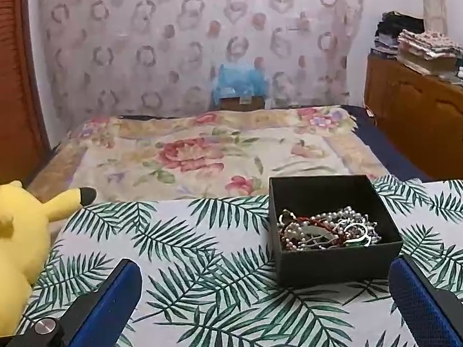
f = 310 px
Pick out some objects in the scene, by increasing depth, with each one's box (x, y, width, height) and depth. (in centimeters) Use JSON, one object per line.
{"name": "beaded jewelry", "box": [278, 206, 103, 45], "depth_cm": 35.4}
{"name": "black open box", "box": [269, 175, 133, 111], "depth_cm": 39.5}
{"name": "floral bedspread", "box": [28, 106, 359, 95], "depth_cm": 119.3}
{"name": "stack of folded cloth", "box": [397, 30, 66, 44], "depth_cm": 152.0}

